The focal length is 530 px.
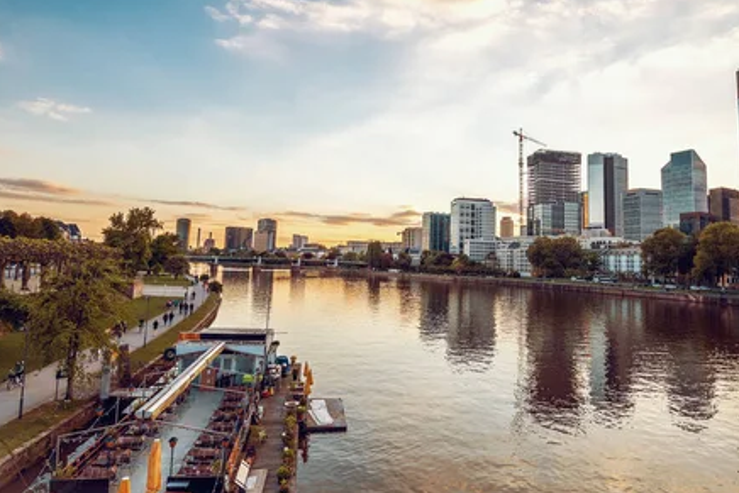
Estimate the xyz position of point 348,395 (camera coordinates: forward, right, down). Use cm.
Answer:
(4312, -153, 1168)

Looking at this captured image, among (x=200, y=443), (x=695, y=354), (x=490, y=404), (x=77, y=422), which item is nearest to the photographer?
(x=200, y=443)

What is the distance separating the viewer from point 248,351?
127ft

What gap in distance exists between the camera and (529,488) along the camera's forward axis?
2667 cm

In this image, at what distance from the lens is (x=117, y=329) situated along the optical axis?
52838 millimetres

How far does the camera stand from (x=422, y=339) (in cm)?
7237

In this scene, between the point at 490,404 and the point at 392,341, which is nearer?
the point at 490,404

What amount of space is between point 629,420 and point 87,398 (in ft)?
116

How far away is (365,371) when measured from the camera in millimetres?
51861

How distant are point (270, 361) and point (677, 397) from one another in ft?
109

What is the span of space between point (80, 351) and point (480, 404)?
27.5m

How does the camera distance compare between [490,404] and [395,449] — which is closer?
[395,449]

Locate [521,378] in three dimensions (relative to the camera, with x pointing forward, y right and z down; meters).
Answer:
(49.42, 14.14, 12.21)

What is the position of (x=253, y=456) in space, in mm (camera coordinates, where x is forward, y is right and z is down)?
(26788, -5454, 10014)

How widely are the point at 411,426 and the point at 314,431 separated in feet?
21.0

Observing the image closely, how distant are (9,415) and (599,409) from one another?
37.3 meters

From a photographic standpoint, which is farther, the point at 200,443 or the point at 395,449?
the point at 395,449

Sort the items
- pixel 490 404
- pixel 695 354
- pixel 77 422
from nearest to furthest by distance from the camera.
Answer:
pixel 77 422
pixel 490 404
pixel 695 354

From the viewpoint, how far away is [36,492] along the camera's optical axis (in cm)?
2040

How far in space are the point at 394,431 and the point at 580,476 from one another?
1174cm

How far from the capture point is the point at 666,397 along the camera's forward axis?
42.5 m

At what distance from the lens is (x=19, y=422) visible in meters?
29.0

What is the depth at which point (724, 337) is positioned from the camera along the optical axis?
235 ft
